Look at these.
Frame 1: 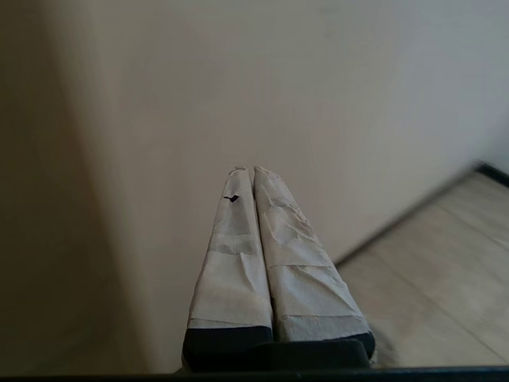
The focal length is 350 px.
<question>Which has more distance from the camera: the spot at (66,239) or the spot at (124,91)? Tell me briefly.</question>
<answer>the spot at (66,239)</answer>
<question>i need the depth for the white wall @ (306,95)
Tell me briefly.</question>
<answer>49.9 cm.</answer>
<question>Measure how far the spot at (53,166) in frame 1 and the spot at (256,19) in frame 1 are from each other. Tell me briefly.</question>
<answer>~25.0 cm</answer>
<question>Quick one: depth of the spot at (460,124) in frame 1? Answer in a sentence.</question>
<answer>The camera is 110.2 cm from the spot at (460,124) in frame 1.</answer>
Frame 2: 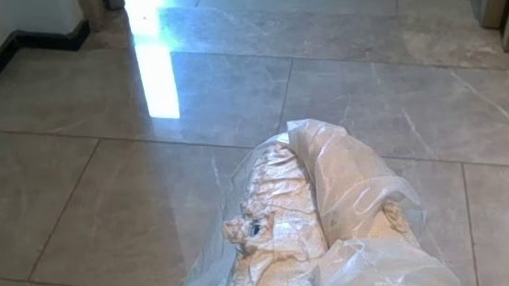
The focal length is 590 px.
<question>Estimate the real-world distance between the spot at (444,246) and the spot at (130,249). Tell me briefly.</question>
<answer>Approximately 60.1 cm.</answer>
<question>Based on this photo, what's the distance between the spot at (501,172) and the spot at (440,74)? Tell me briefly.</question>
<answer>Just about 37.2 cm.</answer>
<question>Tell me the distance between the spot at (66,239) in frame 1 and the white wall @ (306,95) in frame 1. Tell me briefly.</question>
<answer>Straight line: 36.4 cm.</answer>
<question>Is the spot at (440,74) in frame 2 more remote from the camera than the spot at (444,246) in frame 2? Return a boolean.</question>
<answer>true</answer>
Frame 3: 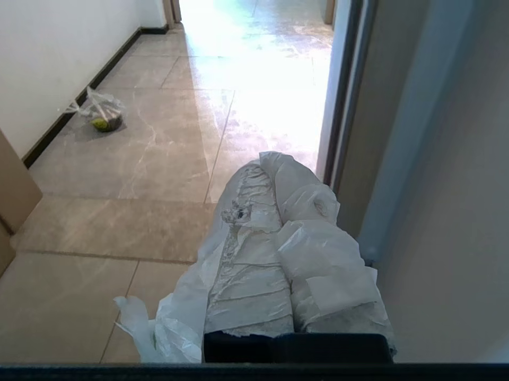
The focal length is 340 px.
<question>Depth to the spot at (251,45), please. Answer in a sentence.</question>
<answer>That's 221.8 cm.</answer>
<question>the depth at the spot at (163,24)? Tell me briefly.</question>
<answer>Estimated at 237.9 cm.</answer>
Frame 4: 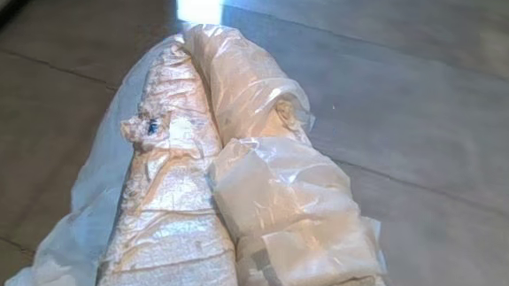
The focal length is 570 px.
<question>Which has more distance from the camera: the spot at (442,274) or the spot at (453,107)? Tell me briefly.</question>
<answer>Probably the spot at (453,107).</answer>
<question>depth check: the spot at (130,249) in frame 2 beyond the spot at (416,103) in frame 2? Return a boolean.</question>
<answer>false</answer>
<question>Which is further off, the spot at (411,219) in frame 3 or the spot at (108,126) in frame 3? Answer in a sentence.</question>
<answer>That would be the spot at (108,126) in frame 3.</answer>
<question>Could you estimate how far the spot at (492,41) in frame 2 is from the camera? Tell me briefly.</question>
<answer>Estimated at 164.3 cm.</answer>
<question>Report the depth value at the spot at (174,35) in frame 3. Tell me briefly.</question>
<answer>Depth: 238.7 cm.</answer>
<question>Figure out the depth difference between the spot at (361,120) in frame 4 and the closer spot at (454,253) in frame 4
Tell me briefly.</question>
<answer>Close to 18.1 cm.</answer>
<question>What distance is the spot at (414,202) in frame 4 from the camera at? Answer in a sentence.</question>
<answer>The depth is 110.4 cm.</answer>
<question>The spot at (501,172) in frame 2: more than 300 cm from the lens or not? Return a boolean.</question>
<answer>false</answer>
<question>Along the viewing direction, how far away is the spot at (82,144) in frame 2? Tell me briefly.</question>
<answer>Roughly 138.6 cm from the viewpoint.</answer>
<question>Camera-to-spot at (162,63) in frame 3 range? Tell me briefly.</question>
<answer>206.8 cm.</answer>
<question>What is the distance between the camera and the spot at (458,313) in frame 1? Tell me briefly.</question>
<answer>Maybe 105.8 cm.</answer>
